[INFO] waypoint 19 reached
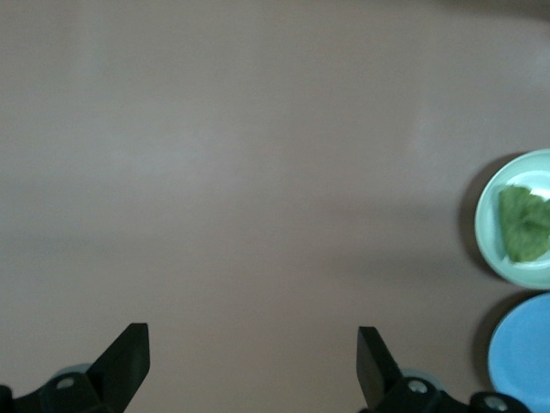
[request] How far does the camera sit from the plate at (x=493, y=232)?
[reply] 523 mm.
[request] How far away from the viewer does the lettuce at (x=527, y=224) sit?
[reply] 509 mm.
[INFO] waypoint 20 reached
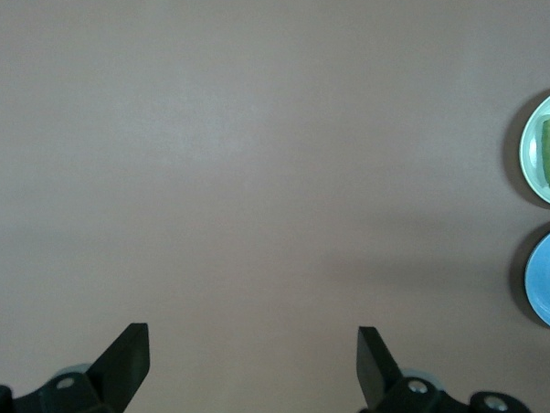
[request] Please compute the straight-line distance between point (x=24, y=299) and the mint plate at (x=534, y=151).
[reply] 938 mm.
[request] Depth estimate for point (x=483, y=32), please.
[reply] 552 mm.
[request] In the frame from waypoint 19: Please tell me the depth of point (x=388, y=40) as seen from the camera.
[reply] 517 mm.
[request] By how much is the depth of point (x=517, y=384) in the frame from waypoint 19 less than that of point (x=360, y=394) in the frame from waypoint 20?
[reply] 97 mm.
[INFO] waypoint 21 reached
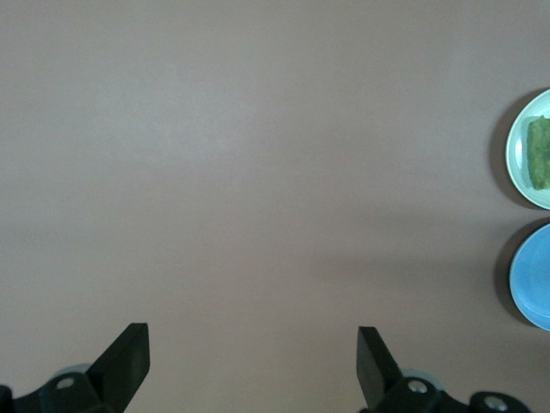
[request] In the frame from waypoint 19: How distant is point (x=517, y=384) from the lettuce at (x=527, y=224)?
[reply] 251 mm.
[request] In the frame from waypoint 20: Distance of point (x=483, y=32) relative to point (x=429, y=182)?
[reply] 246 mm.
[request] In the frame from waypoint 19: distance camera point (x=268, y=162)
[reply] 537 mm.
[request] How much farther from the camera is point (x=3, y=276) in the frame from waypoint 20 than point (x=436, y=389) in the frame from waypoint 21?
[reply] 565 mm.
